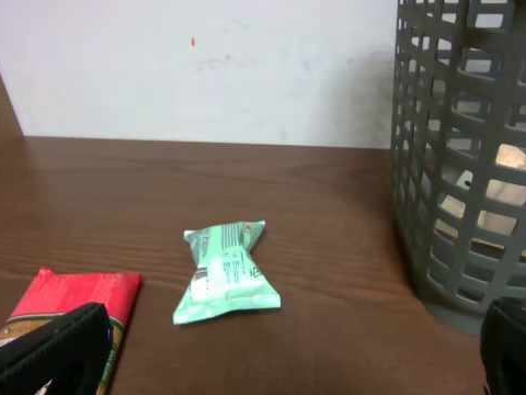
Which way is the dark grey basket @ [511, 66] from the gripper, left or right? right
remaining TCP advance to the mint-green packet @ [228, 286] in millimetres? 164 mm
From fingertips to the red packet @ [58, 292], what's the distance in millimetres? 278 mm
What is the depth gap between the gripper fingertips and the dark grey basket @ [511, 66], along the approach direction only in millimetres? 113 mm
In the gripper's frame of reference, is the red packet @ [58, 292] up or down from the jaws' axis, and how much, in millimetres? down: 131 mm
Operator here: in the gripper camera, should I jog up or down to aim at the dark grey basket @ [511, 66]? up
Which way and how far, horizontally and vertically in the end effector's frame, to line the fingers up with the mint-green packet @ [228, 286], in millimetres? left: 41 mm / down: 125 mm
